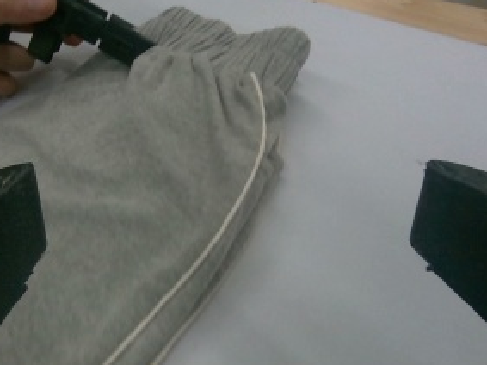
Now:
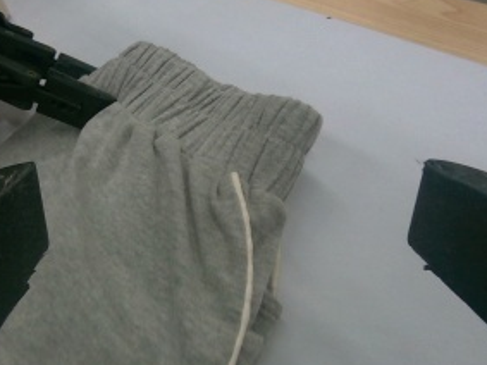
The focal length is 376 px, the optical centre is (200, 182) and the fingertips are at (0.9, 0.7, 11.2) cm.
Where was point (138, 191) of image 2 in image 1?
[180, 89]
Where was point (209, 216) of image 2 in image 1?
[234, 98]
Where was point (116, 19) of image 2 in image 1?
[144, 3]
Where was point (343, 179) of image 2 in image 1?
[325, 98]
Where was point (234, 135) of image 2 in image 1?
[250, 55]
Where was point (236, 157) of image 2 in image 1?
[252, 67]
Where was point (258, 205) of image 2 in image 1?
[268, 93]
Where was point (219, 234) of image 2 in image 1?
[242, 108]
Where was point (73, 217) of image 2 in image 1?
[133, 112]
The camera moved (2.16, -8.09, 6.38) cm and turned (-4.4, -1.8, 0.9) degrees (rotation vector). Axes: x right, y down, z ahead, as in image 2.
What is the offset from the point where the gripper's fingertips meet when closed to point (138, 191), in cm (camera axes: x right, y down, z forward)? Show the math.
In image 1: (180, 89)
Lens distortion: small
Without the rotation = (180, 89) rotated by (4.4, 1.8, -0.9) degrees = (190, 58)
Disparity in y = 58 − 191 = -133 px
Pixels from centre = 58 − 182 = -124 px
Depth = (focal length × move down − pixels from centre × move ahead) ÷ disparity = (376 × (-8.09) − (-124) × 6.38) ÷ (-133) = (-3041.84 − (-791.12)) ÷ (-133) = -2250.72 ÷ (-133) = 16.9 cm
Right of the camera = (x − centre x) × depth ÷ focal length = (138 − 200) × 16.9 ÷ 376 = -2.8 cm
Down from the camera = (y − centre y) × depth ÷ focal length = (191 − 182) × 16.9 ÷ 376 = 0.4 cm
Offset = (right, down, depth) − fingertips = (-2.8, 0.4, 16.9) − (0.9, 0.7, 11.2) = (-3.7, -0.3, 5.7) cm
Between the fingers? no
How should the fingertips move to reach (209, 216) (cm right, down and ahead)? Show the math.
In image 1: (234, 98)
Lens distortion: small
Without the rotation = (234, 98) rotated by (4.4, 1.8, -0.9) degrees = (245, 66)
Disparity in y = 66 − 216 = -150 px
Pixels from centre = 66 − 182 = -116 px
Depth = (focal length × move down − pixels from centre × move ahead) ÷ disparity = (376 × (-8.09) − (-116) × 6.38) ÷ (-150) = (-3041.84 − (-740.08)) ÷ (-150) = -2301.76 ÷ (-150) = 15.3 cm
Right of the camera = (x − centre x) × depth ÷ focal length = (209 − 200) × 15.3 ÷ 376 = 0.4 cm
Down from the camera = (y − centre y) × depth ÷ focal length = (216 − 182) × 15.3 ÷ 376 = 1.4 cm
Offset = (right, down, depth) − fingertips = (0.4, 1.4, 15.3) − (0.9, 0.7, 11.2) = (-0.5, 0.7, 4.1) cm
Between the fingers? no
